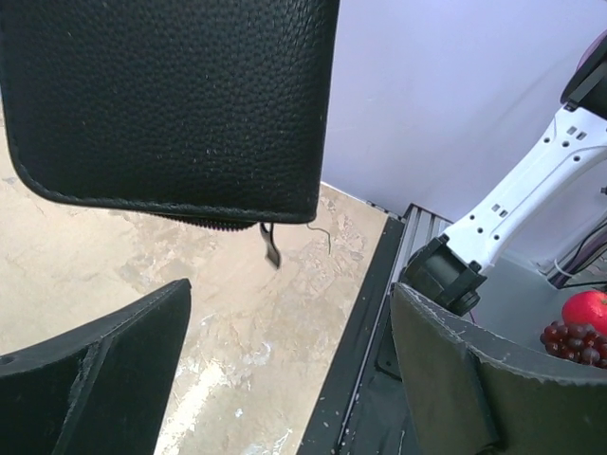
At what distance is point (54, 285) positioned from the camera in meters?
0.431

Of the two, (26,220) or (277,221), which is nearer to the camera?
(277,221)

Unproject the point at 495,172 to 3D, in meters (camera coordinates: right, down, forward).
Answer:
(0.336, -0.106, 0.664)

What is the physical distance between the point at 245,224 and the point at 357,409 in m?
0.371

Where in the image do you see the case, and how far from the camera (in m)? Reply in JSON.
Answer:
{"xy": [162, 105], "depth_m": 0.110}

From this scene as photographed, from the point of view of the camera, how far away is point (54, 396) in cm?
6.7

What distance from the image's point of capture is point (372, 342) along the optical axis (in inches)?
19.51

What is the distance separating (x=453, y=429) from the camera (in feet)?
0.275

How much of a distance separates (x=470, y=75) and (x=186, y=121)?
0.604m

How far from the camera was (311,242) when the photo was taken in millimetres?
607

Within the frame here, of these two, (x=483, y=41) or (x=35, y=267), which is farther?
(x=483, y=41)

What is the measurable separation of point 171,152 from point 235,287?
404mm

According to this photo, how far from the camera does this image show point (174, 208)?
0.119 m

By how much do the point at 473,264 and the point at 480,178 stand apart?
0.323 m

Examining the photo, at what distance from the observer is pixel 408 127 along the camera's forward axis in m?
0.674

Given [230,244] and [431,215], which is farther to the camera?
[431,215]

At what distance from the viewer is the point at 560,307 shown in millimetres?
644

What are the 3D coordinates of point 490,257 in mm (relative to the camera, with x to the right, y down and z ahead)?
(202, 30, 410)
